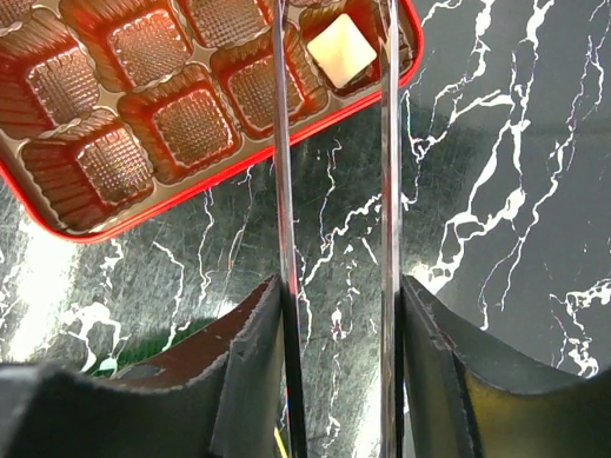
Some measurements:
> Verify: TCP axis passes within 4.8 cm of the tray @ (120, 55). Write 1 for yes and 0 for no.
0
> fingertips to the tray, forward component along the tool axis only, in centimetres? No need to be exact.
The approach depth from the fingertips to the tray is about 13 cm.
